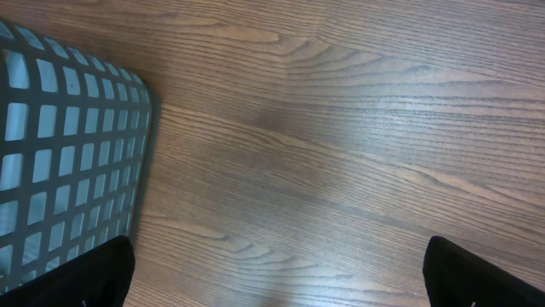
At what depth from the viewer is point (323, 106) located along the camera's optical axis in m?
0.355

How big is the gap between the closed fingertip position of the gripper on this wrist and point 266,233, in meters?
0.305

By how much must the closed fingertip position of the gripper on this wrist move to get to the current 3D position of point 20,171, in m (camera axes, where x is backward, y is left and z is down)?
(-0.102, 0.181, -0.021)

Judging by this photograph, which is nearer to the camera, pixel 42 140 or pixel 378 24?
pixel 42 140

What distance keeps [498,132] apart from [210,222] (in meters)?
0.386

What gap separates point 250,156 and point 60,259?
9.10 inches

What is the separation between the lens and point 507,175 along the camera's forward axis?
32.3 cm

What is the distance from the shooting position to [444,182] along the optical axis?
33.8 cm

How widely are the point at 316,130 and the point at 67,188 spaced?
0.273 metres

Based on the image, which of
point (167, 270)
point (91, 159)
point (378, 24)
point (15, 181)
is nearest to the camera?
point (15, 181)

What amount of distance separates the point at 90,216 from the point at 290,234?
240 millimetres

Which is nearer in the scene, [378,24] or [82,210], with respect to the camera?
[82,210]

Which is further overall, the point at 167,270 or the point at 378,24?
the point at 167,270

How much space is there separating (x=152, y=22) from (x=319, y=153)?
0.970 ft

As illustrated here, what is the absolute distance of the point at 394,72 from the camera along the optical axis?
334mm

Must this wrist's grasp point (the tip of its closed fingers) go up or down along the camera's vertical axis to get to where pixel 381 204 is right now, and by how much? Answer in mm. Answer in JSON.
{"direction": "down", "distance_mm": 30}

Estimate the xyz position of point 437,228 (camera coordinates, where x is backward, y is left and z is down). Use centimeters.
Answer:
(-34.6, -20.6, 9.3)

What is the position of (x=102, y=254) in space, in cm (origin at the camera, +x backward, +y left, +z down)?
(-8.1, 5.1, 2.9)

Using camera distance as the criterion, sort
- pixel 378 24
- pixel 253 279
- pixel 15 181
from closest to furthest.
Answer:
pixel 15 181 → pixel 378 24 → pixel 253 279

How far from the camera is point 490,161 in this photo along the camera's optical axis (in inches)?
12.81

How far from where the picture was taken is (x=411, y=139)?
0.339m

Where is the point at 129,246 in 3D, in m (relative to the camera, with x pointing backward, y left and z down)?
(-0.094, 0.050, 0.031)

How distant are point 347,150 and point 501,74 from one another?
0.192 meters

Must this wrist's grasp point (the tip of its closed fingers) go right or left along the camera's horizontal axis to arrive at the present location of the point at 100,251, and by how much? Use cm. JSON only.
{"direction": "left", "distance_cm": 5.0}

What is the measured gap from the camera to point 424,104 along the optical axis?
0.332m

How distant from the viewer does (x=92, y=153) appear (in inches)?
10.44

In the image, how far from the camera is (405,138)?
0.340 meters
